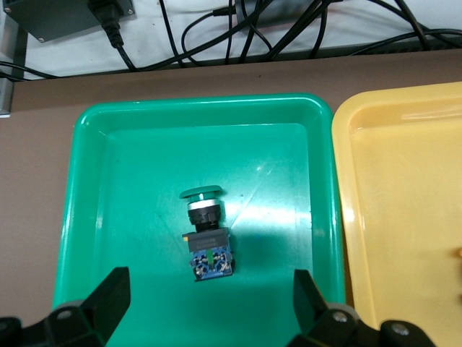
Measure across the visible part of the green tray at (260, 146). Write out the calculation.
Actual size ≈ 24.6 cm
Edges: (63, 220), (339, 220)
Apparent size = 339 - 63 = 276 px
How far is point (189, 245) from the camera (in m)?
0.24
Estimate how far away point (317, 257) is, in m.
0.25
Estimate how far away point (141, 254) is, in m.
0.27
